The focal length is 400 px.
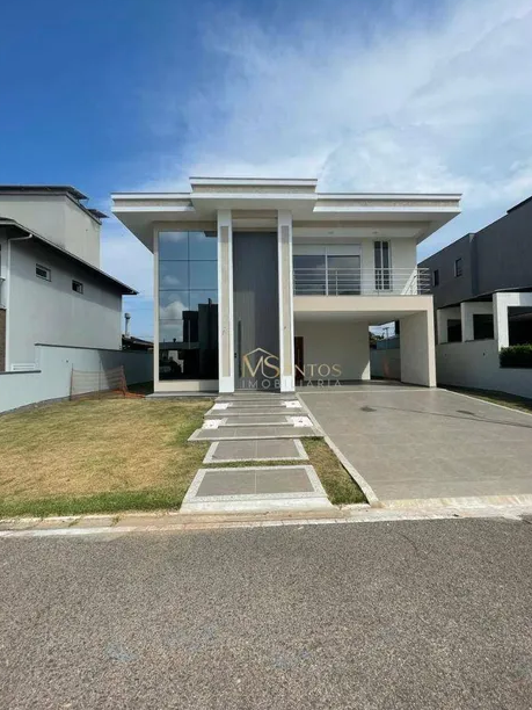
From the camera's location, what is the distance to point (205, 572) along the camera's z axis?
3277mm

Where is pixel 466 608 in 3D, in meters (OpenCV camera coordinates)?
(1.37, 1.73, 2.74)

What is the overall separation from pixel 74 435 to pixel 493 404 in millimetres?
11137

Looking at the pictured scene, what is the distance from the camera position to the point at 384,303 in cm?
1515

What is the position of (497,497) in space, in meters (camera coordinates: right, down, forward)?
(2.82, 1.72, 4.84)

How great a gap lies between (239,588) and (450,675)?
1.48m

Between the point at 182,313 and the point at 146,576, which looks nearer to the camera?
the point at 146,576

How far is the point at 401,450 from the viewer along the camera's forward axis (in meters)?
6.93

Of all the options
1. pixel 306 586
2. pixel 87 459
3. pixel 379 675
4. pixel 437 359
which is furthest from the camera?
pixel 437 359

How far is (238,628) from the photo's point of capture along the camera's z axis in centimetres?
260

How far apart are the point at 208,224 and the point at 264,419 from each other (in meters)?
8.48

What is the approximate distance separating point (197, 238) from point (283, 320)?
4584 mm

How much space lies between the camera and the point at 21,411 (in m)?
12.6

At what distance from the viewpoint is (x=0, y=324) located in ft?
42.1

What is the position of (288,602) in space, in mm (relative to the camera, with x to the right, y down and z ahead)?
(157, 1747, 2854)

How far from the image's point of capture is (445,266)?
25.6 metres

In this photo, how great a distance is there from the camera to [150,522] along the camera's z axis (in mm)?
4359

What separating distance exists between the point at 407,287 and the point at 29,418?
1478cm

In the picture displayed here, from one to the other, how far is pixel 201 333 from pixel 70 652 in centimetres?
1244

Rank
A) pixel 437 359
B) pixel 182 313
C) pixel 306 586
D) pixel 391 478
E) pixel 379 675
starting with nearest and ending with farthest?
1. pixel 379 675
2. pixel 306 586
3. pixel 391 478
4. pixel 182 313
5. pixel 437 359

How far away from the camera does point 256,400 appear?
12442 millimetres

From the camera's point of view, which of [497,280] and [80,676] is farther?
[497,280]

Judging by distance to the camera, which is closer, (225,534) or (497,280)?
(225,534)
